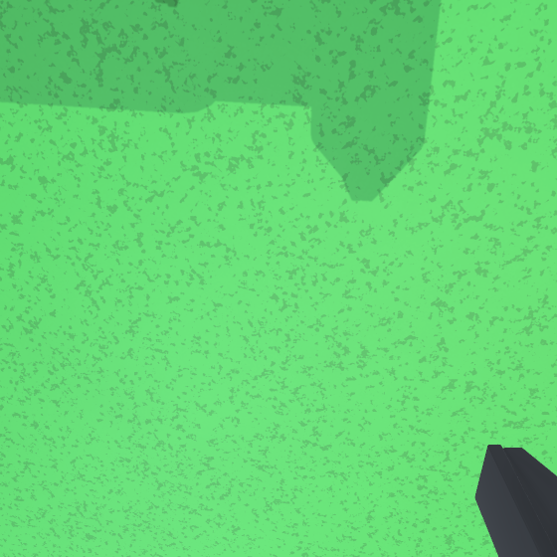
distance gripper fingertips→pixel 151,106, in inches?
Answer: 4.0 inches.
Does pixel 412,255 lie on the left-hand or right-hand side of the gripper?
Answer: Right.
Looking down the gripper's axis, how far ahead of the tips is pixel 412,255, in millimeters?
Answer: 79 millimeters.
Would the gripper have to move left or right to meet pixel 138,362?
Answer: Left.
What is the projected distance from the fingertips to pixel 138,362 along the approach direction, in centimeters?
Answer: 8.8 centimeters.
